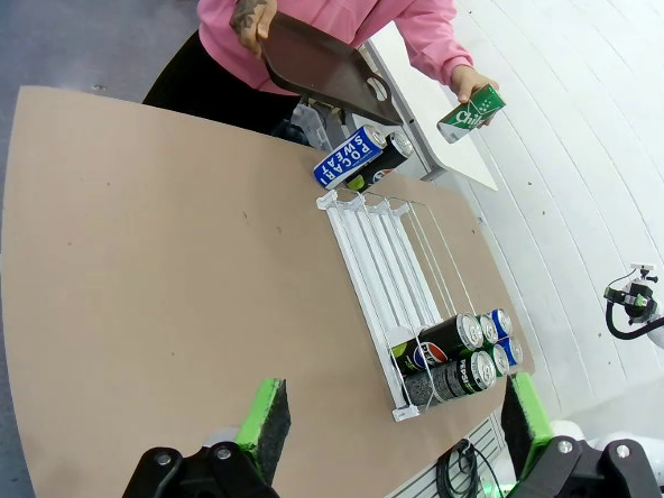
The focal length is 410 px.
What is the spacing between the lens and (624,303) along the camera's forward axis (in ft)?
2.642

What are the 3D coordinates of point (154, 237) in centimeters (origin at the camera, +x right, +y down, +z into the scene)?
(-20.4, -1.4, 43.6)

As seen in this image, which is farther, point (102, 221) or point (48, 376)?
point (102, 221)

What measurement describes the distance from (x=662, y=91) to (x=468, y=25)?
1.235 meters

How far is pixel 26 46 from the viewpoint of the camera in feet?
4.208

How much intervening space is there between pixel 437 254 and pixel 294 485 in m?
0.624

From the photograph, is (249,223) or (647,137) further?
(647,137)

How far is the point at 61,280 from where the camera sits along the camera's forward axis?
1.105 feet

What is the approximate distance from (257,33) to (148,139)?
0.297 meters

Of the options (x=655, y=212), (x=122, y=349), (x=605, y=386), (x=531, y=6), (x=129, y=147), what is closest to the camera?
(x=122, y=349)

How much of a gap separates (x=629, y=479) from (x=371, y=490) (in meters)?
0.487

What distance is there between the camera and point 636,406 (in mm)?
1406

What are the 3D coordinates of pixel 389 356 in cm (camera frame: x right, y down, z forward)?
(8.9, 16.5, 60.6)

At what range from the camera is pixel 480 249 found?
3.622 ft

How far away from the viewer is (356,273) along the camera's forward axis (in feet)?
2.123

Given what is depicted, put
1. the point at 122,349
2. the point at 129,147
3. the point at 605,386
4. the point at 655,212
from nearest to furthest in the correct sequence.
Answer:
the point at 122,349 < the point at 129,147 < the point at 655,212 < the point at 605,386

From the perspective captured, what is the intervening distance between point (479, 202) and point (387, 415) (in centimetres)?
177.3

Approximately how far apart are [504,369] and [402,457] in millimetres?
206

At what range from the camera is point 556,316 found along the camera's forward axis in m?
1.764

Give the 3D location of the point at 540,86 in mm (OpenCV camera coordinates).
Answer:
(1100, -866, 1841)

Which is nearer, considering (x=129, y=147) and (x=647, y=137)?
(x=129, y=147)

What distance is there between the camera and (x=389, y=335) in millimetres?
622

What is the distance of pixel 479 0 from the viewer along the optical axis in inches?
81.66
